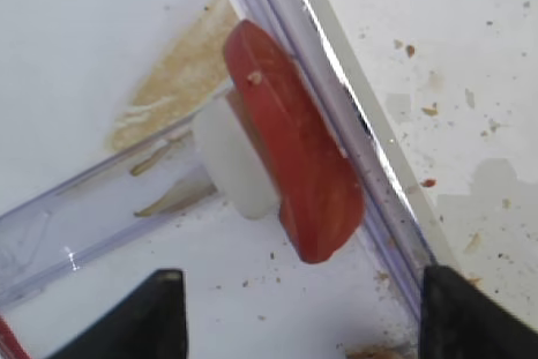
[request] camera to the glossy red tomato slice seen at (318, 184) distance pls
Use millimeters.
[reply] approx. 179 mm
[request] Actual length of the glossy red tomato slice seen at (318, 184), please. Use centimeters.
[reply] approx. 8.2 cm
